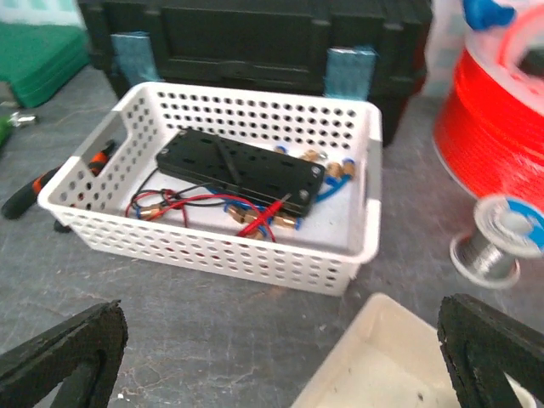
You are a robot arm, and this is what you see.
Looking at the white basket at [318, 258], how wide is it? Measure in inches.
11.6 inches wide.
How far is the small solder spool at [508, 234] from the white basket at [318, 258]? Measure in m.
My estimate is 0.165 meters.
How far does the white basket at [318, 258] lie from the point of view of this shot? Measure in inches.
Close to 10.1 inches.
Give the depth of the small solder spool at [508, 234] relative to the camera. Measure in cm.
Roughly 27.5 centimeters.
